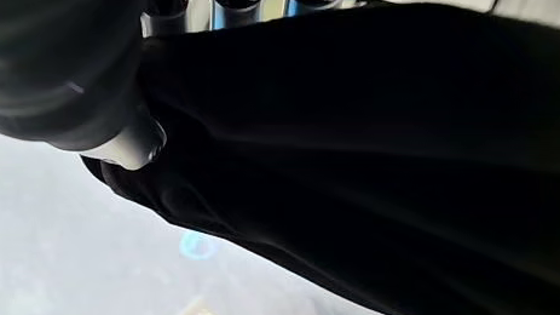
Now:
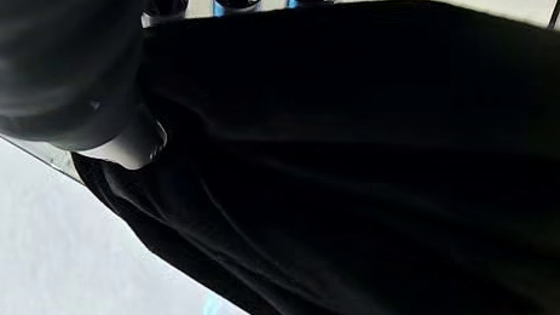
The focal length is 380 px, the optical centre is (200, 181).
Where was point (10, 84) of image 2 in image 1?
on the gripper
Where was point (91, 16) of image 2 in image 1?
on the gripper
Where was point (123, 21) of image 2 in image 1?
on the gripper
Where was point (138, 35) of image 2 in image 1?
on the gripper
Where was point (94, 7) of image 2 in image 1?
on the gripper
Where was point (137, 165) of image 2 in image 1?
on the gripper
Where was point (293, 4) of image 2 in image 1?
on the gripper
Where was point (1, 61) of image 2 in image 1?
on the gripper
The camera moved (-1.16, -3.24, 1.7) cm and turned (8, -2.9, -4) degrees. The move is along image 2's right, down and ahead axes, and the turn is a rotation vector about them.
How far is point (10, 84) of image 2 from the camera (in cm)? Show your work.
In image 1: it moves with the camera, so can't triangulate
Depth by eye ≈ 6.9 cm
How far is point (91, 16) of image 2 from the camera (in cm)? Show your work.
In image 1: it moves with the camera, so can't triangulate
Depth by eye ≈ 6.5 cm
